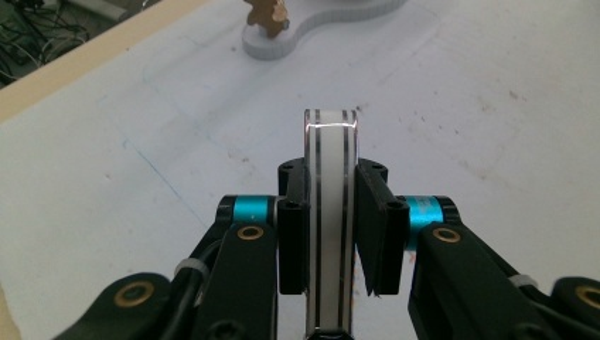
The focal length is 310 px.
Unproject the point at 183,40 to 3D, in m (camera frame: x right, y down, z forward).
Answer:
(-0.133, -0.147, 0.347)

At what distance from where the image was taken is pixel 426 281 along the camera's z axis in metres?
0.071

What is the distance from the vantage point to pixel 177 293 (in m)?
0.061

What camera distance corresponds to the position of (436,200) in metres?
0.085

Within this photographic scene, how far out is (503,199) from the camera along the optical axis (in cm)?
23.7

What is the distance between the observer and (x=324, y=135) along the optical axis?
0.303 ft

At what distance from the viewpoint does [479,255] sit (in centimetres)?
6.4

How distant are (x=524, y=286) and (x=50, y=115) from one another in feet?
1.276

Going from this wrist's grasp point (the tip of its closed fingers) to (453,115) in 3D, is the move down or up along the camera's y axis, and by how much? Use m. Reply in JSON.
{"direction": "up", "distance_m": 0.057}

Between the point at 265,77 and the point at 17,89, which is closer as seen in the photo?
the point at 265,77

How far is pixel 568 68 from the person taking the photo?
29.7 centimetres

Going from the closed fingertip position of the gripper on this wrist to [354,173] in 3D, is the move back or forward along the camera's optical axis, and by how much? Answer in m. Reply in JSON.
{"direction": "back", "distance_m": 0.019}

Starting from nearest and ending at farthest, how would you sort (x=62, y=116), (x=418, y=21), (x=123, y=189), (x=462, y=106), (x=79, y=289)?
(x=79, y=289)
(x=123, y=189)
(x=462, y=106)
(x=62, y=116)
(x=418, y=21)

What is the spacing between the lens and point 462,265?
0.061 meters

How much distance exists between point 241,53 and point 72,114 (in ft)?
0.588

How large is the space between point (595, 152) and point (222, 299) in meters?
0.328

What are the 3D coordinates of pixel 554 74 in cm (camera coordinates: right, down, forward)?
(24.6, -9.2, 29.5)

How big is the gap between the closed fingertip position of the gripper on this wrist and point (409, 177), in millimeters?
158

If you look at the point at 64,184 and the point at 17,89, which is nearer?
the point at 64,184

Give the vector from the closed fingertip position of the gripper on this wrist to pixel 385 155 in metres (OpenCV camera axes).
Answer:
(0.063, -0.020, 0.148)

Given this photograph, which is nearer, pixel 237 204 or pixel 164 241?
pixel 237 204

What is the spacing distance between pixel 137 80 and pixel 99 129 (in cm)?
6.6

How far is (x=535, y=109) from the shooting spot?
0.276 metres

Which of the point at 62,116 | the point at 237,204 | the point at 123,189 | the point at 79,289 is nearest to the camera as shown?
the point at 237,204

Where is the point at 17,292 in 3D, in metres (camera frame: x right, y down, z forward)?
(-0.205, 0.089, 0.222)

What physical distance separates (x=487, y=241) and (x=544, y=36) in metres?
0.248
